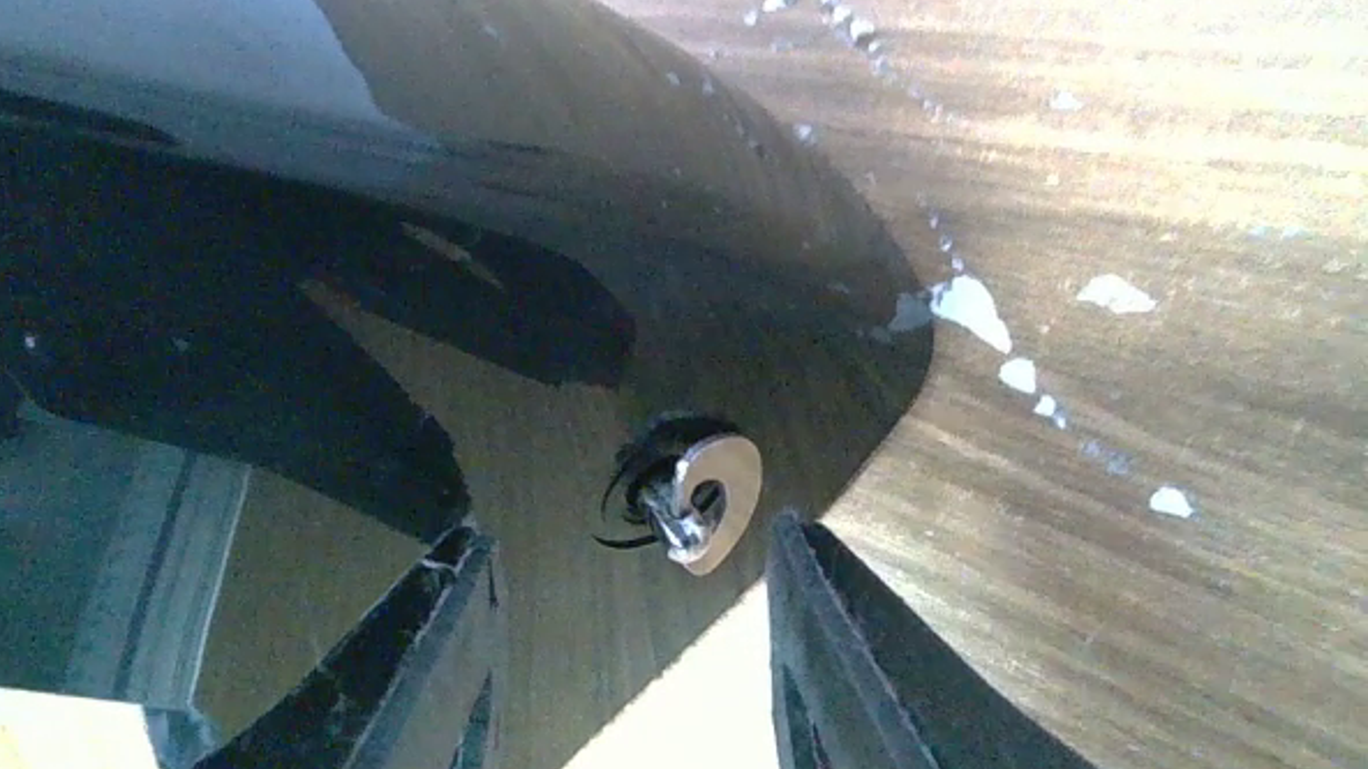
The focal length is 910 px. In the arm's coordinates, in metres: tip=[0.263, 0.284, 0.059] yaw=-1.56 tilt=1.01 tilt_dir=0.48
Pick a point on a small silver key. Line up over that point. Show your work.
Small silver key: at (687, 495)
Spot straight below the gripper: (711, 584)
Error right in the image ≈ 0.001 m
Error up in the image ≈ 0.010 m
Image right, in the arm's axes = (cos(yaw), sin(yaw)) = (cos(-1.56), sin(-1.56)) = (0.011, -1.000)
Image up, in the arm's axes = (-sin(yaw), cos(yaw)) = (1.000, 0.011)
Move = error right × image right + error up × image up = 0.001 × (0.011, -1.000) + 0.010 × (1.000, 0.011) = (0.010, -0.001) m
New position = tip + move = (0.263, 0.284) + (0.010, -0.001) = (0.273, 0.283) m
Length of the move = √(0.010² + (-0.001)²) = 0.010 m
Already lined up (within 0.02 m)? 0.010 < 0.02, so yes
